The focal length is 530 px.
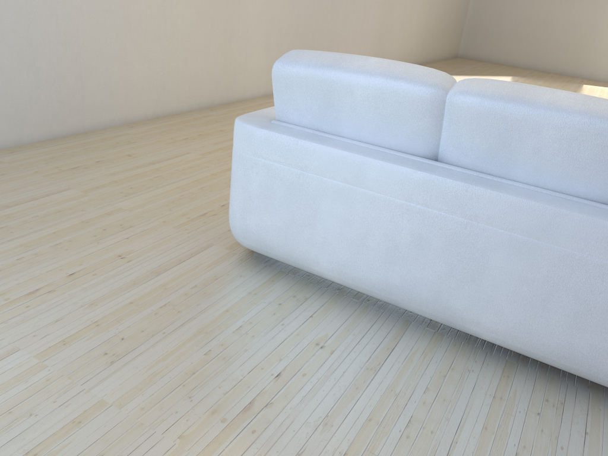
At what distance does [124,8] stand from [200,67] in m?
0.90

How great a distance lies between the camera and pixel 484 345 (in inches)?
71.8

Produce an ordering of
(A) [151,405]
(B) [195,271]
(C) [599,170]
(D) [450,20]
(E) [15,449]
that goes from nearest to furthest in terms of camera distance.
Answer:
(E) [15,449] < (A) [151,405] < (C) [599,170] < (B) [195,271] < (D) [450,20]

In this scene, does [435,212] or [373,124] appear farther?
[373,124]

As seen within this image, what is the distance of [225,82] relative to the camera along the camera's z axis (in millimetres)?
4640

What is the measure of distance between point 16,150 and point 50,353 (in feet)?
6.36

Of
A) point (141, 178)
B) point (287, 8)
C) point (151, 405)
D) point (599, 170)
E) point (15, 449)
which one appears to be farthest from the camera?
point (287, 8)

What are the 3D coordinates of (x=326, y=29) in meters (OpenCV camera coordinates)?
(0.25, -2.23, 5.93)

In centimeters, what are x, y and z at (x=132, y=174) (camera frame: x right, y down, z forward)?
(-95, -30, 291)

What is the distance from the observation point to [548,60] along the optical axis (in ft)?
34.5

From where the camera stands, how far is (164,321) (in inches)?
68.4

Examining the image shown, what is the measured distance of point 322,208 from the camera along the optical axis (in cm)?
187

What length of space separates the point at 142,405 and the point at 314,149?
3.18 ft

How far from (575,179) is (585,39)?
10308 millimetres

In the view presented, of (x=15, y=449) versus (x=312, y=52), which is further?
(x=312, y=52)

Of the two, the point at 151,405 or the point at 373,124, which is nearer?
the point at 151,405

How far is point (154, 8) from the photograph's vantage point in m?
3.69

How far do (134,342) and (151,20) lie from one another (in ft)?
9.22

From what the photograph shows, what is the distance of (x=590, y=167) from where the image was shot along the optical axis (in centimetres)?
150

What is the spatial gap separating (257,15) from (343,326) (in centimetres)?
373

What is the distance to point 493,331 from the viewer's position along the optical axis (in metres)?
1.71

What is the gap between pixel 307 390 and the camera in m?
1.52

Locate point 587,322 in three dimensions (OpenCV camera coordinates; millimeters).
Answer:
(829, 275, 1540)
